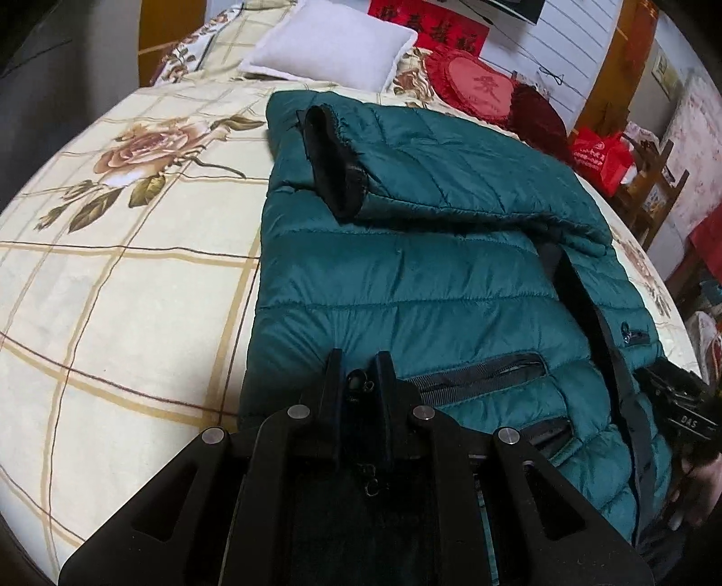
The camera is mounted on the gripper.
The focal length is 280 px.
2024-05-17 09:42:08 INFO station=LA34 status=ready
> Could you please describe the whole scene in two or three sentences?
A teal quilted garment with dark trim lies on a bed covered in a cream checked sheet with a floral print. Black gripper fingers reach in from the bottom edge, and part of another device and a hand can be seen at the right. In the background there are a pale pillow, red items and a wooden chair.
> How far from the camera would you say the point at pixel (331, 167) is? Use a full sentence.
The estimated depth of the point at pixel (331, 167) from the camera is 6.4 inches.
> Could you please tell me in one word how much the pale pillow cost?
Unknown
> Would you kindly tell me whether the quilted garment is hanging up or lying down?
The quilted garment is lying down on the bed.
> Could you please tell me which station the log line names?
The log line names station LA34.
